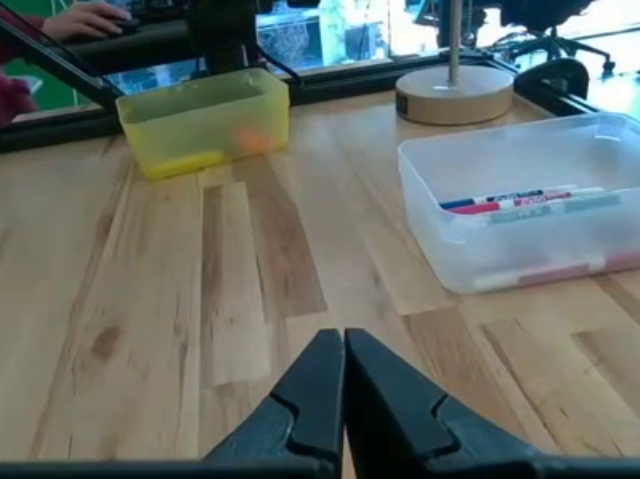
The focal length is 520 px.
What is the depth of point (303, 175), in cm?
53.8
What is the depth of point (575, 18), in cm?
328.5
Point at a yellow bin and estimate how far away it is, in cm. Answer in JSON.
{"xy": [207, 122], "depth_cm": 55.3}
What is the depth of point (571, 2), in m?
3.053
